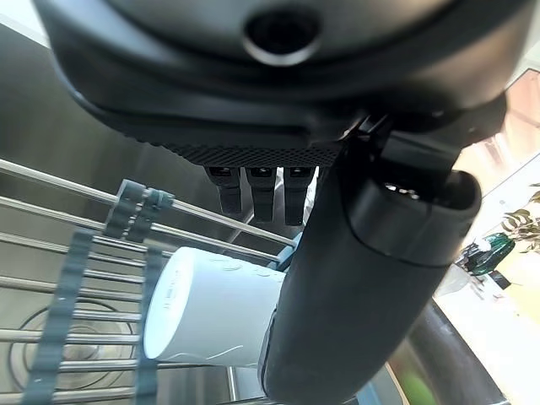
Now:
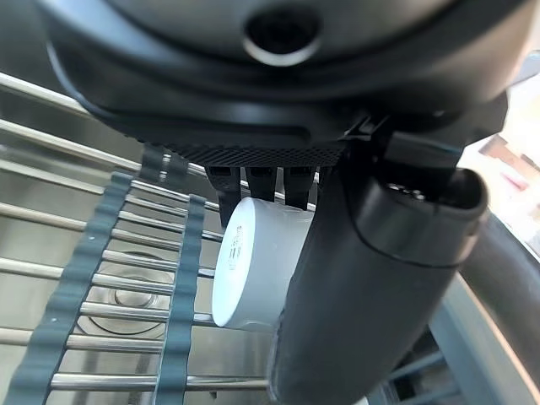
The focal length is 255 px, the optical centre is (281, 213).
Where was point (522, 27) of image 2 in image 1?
on the gripper
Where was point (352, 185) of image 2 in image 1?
on the gripper
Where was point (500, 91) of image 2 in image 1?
on the gripper
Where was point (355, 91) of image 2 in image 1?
on the gripper
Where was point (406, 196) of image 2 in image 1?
on the gripper
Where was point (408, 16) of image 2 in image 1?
on the gripper
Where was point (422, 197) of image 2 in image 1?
on the gripper
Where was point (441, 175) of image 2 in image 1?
on the gripper
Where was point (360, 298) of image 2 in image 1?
on the gripper
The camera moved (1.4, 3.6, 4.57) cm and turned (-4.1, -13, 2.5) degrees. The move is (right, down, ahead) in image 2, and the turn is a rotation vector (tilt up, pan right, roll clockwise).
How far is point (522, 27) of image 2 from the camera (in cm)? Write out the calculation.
Same point in image 1: it moves with the camera, so can't triangulate
Depth ≈ 4.2 cm
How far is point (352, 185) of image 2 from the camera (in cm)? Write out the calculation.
Same point in image 1: it moves with the camera, so can't triangulate
Depth ≈ 5.6 cm
